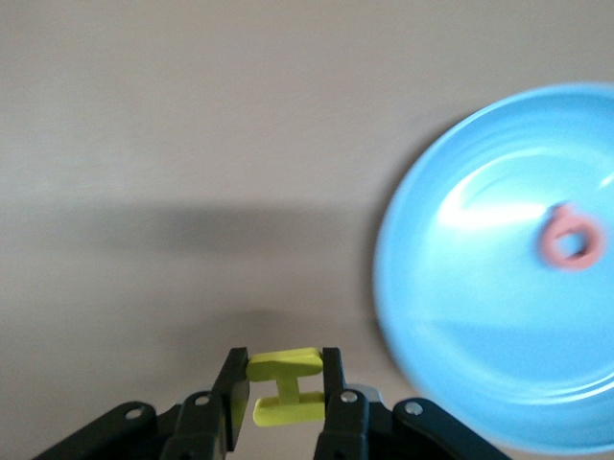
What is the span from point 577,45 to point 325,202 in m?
0.172

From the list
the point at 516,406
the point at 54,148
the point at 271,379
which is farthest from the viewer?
the point at 54,148

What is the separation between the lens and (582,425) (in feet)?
0.681

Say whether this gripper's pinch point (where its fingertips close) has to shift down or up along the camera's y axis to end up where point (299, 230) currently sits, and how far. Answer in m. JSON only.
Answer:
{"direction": "up", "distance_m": 0.060}

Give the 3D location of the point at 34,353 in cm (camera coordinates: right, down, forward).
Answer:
(-18.4, 8.2, 24.6)

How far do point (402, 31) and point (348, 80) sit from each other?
0.043 meters

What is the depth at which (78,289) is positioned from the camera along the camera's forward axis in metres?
0.242

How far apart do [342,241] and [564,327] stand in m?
0.141

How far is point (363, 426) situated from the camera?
0.329 ft

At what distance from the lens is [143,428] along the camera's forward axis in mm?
104

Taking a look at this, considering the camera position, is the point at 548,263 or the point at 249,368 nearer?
the point at 249,368

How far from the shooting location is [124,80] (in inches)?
9.14

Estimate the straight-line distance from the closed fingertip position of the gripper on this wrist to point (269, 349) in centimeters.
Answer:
7.4

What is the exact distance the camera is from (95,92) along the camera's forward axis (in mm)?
234

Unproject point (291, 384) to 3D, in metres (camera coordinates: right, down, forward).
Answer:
(-0.007, 0.062, 0.151)

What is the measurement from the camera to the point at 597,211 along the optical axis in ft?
0.701

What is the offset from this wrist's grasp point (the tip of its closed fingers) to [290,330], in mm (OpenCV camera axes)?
(-1, 2, 70)

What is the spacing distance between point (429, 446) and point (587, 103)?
199 mm

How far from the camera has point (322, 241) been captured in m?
0.229

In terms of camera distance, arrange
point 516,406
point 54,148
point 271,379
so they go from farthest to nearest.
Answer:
point 54,148 → point 516,406 → point 271,379

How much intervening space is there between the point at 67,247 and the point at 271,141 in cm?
15.1

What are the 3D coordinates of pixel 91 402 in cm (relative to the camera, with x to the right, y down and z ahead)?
(-14.5, 11.4, 24.5)

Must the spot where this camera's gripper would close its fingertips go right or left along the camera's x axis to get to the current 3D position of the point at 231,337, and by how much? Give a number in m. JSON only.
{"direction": "left", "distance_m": 0.038}

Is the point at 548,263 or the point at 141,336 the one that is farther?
the point at 141,336

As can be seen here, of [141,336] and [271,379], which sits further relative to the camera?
[141,336]

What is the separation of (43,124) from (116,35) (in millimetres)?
74

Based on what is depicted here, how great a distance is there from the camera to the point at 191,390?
24.0 centimetres
